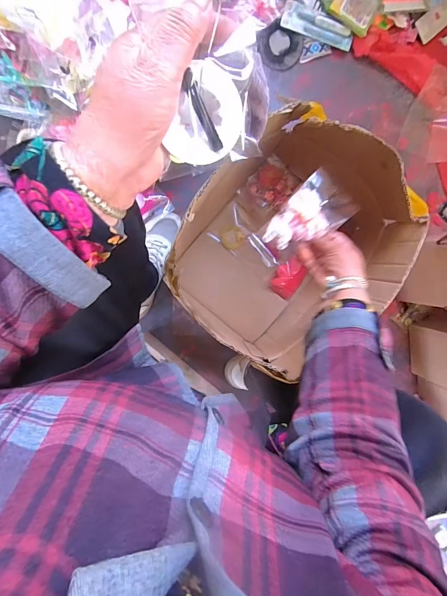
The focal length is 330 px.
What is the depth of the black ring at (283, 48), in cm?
70.8
